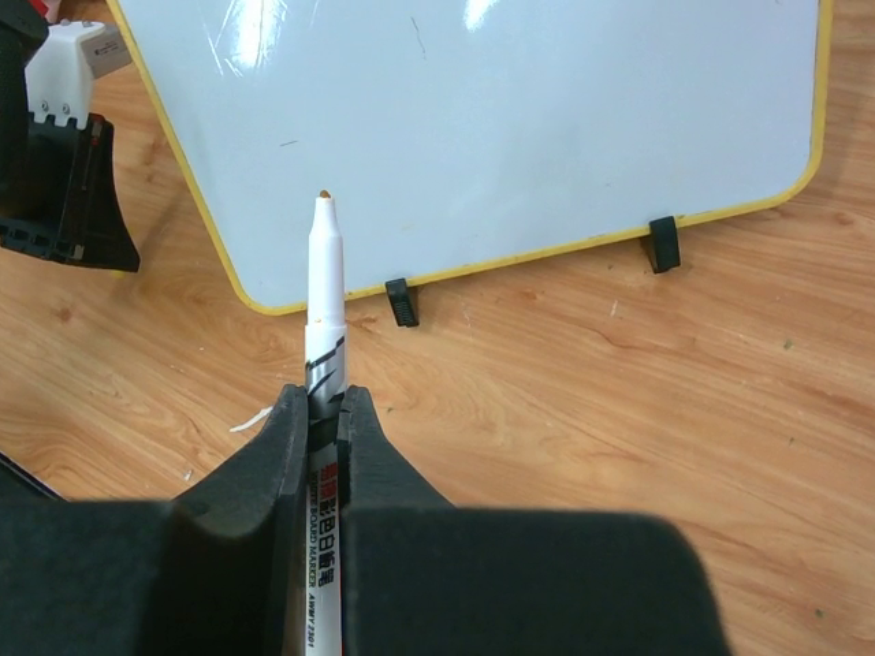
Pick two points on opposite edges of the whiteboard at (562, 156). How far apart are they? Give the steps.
True size ~ 35.7 cm
Edges: (177, 156), (818, 156)
Size in the image = 818 - 177 = 641 px
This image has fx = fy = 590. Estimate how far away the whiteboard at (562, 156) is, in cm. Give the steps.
Depth = focal length * true size / size in the image = 590 * 35.7 / 641 = 32.9 cm
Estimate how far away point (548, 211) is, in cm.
34.2
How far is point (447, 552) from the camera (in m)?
0.033
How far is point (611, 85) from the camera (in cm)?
30.4
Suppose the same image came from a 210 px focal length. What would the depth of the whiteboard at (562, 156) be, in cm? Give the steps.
Depth = focal length * true size / size in the image = 210 * 35.7 / 641 = 11.7 cm
